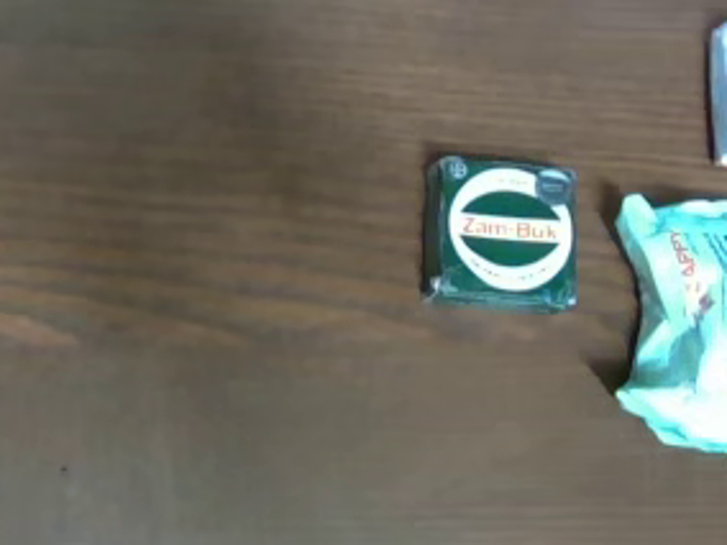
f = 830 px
The dark green ointment box: how wide? I need it in centimeters. Format: JSON

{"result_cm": 6.6}

How far does the dark green ointment box lie from the point of view of this shot? I need it in centimeters. Format: JSON

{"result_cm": 36.5}

